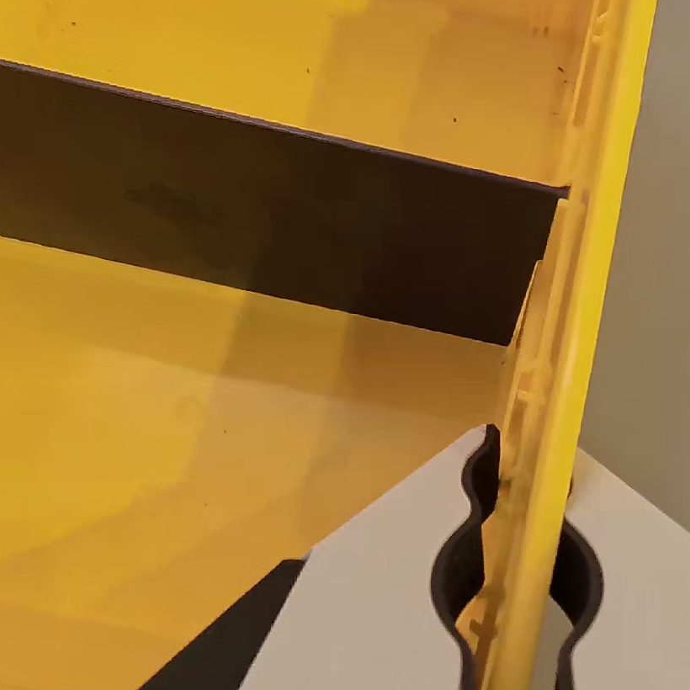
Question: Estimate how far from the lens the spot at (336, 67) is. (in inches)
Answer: Maybe 10.7 inches.

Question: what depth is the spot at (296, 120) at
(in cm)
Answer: That's 26.5 centimetres.

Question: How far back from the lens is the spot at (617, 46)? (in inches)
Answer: It's 5.3 inches away.

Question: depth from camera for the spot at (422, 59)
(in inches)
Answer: About 10.7 inches from the camera.

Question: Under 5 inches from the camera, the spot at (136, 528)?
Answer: Nope.

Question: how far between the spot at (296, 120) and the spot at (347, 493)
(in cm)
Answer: Approximately 13.3 centimetres.

